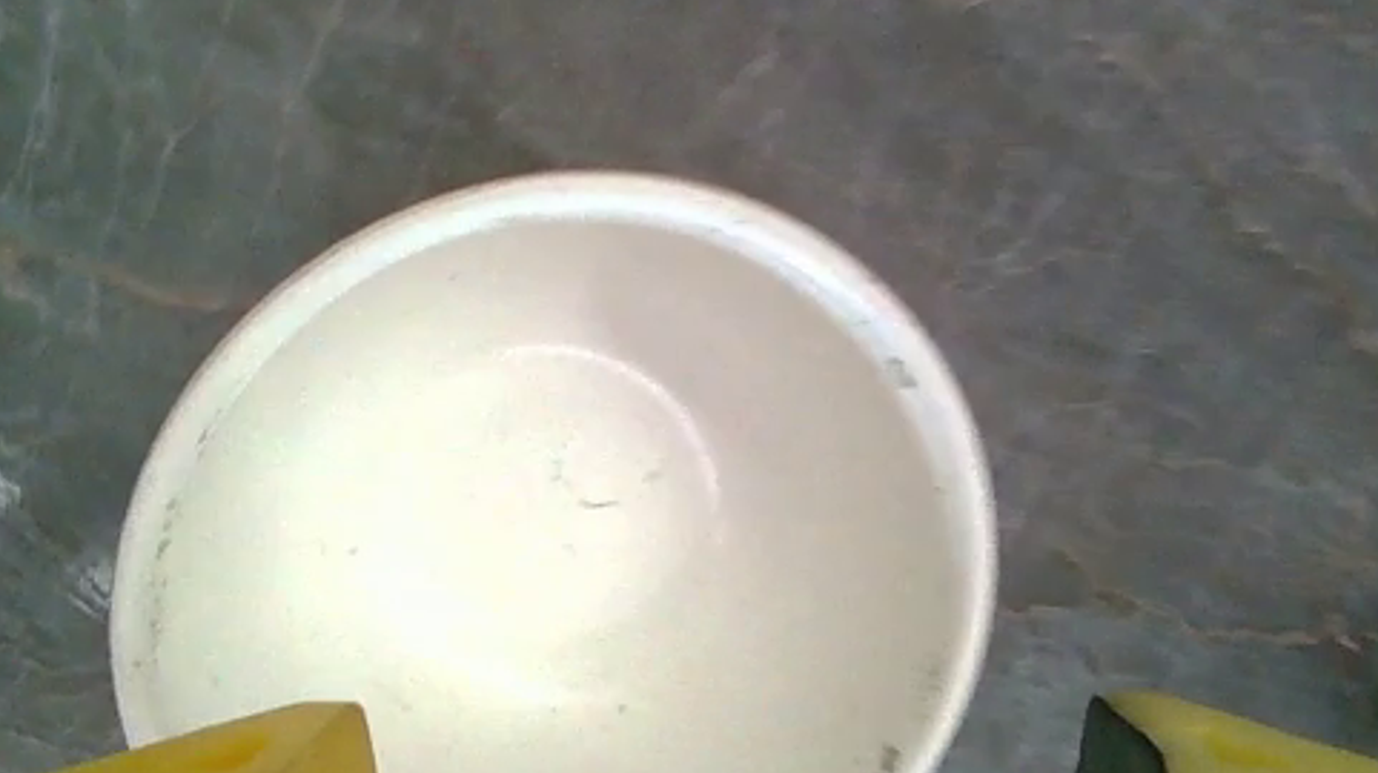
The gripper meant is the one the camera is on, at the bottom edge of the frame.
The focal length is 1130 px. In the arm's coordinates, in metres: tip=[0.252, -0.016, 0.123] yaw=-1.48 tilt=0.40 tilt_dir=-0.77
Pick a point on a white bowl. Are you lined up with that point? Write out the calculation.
White bowl: at (585, 473)
Going straight down, the gripper lands at: (543, 442)
Offset right in the picture ≈ 0.007 m
Offset up in the picture ≈ -0.006 m
Picture right, in the arm's axes = (cos(yaw), sin(yaw)) = (cos(-1.48), sin(-1.48)) = (0.091, -0.996)
Picture up, in the arm's axes = (-sin(yaw), cos(yaw)) = (0.996, 0.091)
Move = offset right × picture right + offset up × picture up = 0.007 × (0.091, -0.996) + (-0.006) × (0.996, 0.091) = (-0.005, -0.008) m
New position = tip + move = (0.252, -0.016) + (-0.005, -0.008) = (0.247, -0.024) m
Distance to move = √((-0.005)² + (-0.008)²) = 0.009 m
Lined up (within 0.02 m)? 0.009 < 0.02, so yes
